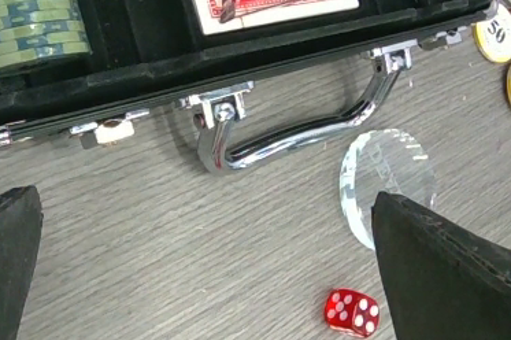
camera range to the handle = 10.6 inches
the loose red die breadth = 1.0 inches
Euclidean the loose red die at [351, 313]–the handle at [292, 132] = 3.4 inches
